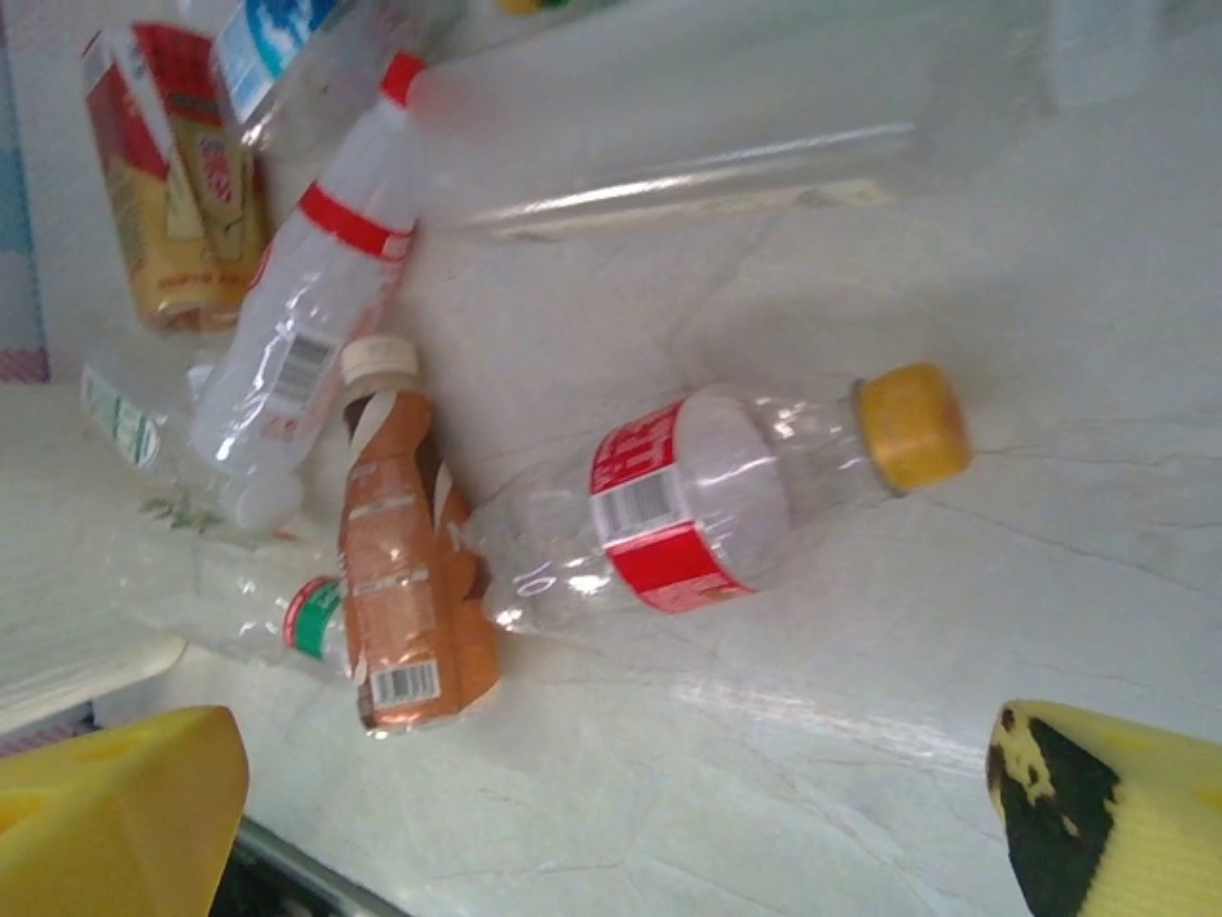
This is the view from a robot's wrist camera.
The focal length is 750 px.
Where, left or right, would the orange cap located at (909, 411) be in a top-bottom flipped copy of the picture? Right
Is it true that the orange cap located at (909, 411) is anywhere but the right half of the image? No
